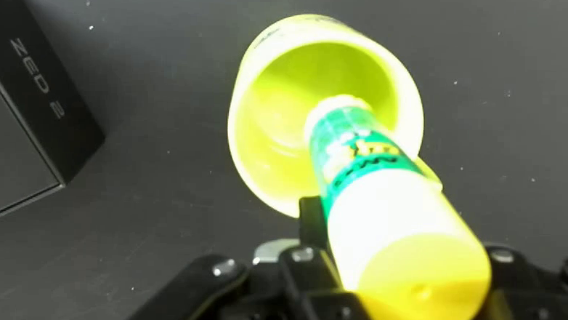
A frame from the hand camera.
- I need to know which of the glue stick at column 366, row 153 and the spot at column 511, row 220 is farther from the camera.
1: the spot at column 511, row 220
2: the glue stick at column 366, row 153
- 1
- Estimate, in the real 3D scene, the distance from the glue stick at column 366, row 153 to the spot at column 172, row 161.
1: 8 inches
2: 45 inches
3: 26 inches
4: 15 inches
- 1
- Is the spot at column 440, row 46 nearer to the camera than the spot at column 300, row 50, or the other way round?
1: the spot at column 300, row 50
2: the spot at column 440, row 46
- 1
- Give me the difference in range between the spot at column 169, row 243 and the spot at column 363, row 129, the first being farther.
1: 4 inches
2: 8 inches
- 2
